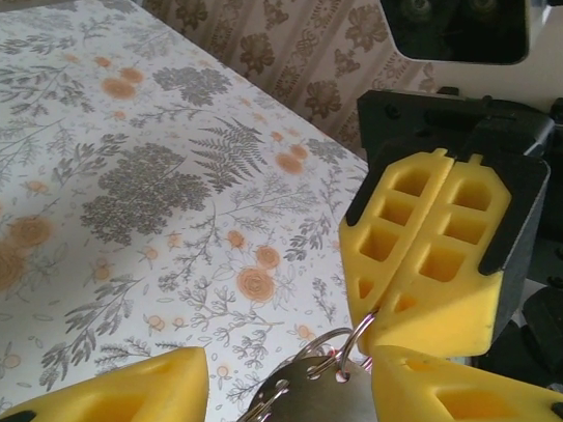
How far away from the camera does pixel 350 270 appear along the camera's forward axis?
12.3 centimetres

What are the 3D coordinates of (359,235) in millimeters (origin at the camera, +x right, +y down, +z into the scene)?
(24, 8, 126)

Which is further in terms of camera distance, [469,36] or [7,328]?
[7,328]

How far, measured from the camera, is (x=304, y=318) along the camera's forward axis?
15.81 inches

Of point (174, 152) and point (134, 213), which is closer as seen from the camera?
point (134, 213)

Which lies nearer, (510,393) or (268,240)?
(510,393)

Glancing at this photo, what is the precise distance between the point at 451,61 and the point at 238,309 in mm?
299

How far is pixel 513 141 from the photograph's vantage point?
0.122 m

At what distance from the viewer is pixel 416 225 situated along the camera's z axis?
0.120 meters

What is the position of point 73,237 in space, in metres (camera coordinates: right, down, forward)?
(-0.180, 0.023, 0.348)

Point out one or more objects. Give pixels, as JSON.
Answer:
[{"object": "keyring", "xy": [335, 415]}]

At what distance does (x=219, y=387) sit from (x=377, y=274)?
0.248m

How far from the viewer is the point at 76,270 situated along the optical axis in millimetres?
330

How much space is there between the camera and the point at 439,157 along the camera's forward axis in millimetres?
128

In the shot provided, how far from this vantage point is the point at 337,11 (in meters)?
0.626

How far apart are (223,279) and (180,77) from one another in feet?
1.120

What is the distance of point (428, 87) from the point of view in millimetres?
633

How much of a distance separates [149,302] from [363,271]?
26.5cm
